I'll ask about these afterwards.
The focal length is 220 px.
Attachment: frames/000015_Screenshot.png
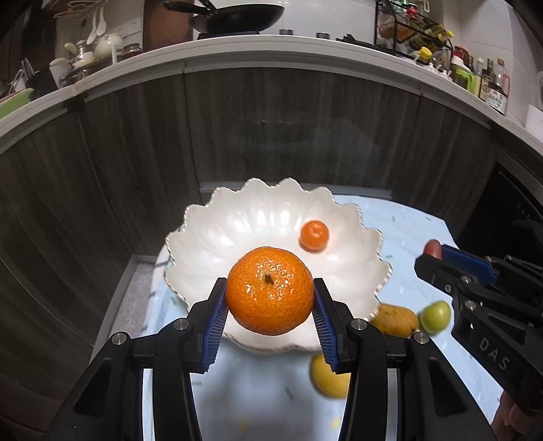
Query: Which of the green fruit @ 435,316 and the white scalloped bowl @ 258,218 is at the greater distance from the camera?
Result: The white scalloped bowl, by depth.
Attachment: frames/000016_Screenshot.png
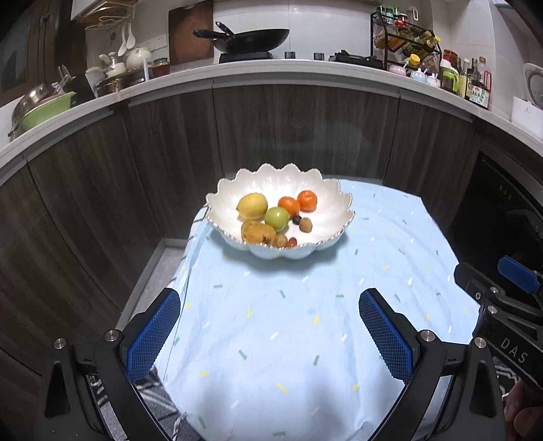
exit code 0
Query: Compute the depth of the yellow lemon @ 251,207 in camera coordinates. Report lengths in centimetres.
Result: 42.0cm from the camera.
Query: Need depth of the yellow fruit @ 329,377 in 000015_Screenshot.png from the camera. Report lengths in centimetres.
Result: Somewhere near 16.1cm.
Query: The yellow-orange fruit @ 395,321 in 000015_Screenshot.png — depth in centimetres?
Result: Approximately 21.4cm.
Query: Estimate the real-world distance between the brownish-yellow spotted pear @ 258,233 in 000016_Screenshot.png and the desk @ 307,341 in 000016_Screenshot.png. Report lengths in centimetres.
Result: Just about 19.3cm.
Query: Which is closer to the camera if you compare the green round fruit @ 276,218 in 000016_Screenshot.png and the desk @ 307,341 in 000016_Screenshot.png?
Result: Pretty sure it's the desk.
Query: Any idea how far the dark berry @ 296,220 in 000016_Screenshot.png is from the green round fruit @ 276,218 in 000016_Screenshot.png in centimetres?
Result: 5.7cm
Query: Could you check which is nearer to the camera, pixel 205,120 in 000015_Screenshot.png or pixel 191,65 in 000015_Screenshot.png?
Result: Pixel 191,65 in 000015_Screenshot.png, I think.
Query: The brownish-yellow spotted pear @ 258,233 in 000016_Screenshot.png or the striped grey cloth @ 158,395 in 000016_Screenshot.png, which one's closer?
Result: The striped grey cloth, I think.
